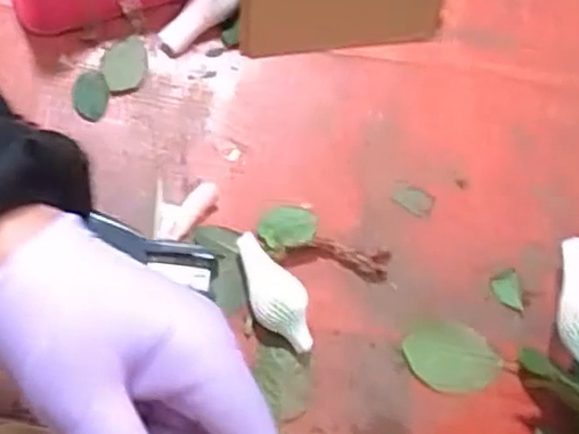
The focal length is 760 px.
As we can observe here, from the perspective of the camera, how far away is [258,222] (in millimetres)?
534

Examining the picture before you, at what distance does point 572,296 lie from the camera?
1.706ft

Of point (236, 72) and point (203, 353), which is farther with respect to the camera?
point (236, 72)

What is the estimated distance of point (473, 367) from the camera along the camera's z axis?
1.758 feet

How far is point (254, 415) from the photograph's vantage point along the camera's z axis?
262 mm

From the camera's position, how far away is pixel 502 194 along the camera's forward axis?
56.9 centimetres

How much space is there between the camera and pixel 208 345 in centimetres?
25.7

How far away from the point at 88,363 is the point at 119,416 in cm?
2.0

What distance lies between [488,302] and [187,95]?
255 millimetres

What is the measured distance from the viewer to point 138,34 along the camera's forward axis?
0.553 m

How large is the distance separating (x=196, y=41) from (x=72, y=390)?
37.3cm

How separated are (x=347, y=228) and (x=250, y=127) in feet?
0.328

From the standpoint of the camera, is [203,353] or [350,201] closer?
[203,353]

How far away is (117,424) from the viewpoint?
0.244m

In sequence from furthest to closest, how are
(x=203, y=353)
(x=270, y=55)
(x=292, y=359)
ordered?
(x=270, y=55)
(x=292, y=359)
(x=203, y=353)

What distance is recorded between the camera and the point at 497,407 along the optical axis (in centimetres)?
53.4

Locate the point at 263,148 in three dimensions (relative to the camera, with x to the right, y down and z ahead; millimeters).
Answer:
(-20, -50, 550)

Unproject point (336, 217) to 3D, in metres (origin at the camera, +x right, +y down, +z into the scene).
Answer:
(0.031, -0.001, 0.547)

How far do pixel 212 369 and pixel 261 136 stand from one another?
31.6 centimetres

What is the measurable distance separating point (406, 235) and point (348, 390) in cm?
11.5

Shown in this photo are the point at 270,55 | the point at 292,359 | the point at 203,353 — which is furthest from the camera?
the point at 270,55

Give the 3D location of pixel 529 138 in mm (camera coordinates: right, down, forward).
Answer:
(171, -59, 583)

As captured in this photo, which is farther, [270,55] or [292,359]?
[270,55]
